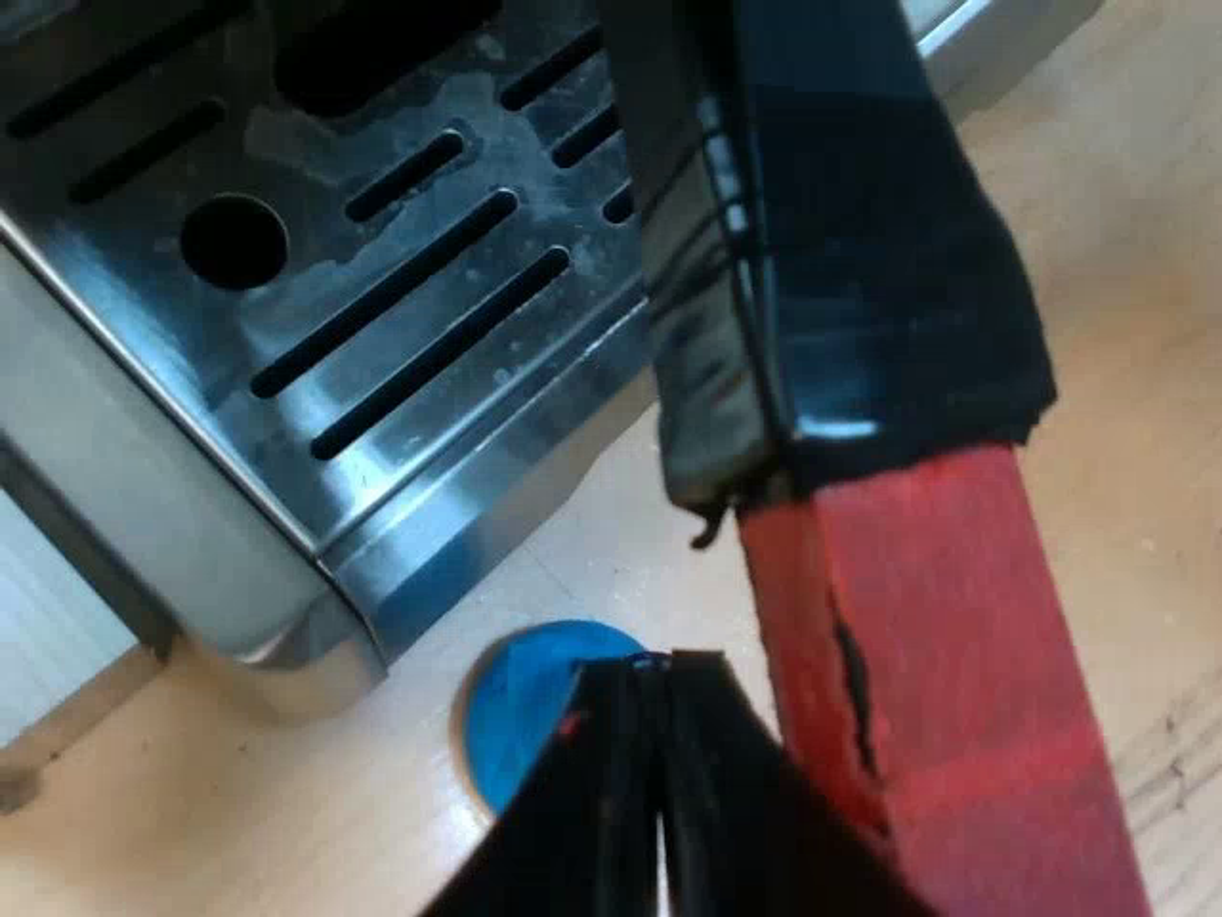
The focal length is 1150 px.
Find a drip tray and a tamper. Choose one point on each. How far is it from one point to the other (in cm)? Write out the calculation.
Drip tray: at (382, 287), depth ≈ 22.3 cm
Tamper: at (516, 707), depth ≈ 25.2 cm
Offset in the image plane ≈ 8.9 cm
Depth offset = 25.2 - 22.3 = 2.9 cm
Straight-line distance = sqrt(offset in the image plane^2 + depth offset^2) = sqrt(8.9^2 + 2.9^2) = 9.4 cm
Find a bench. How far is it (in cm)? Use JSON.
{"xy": [1127, 383], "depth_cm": 34.1}
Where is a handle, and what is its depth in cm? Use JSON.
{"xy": [841, 249], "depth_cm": 9.7}
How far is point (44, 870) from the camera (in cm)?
23.4
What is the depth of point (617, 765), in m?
0.092
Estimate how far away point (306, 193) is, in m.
0.223
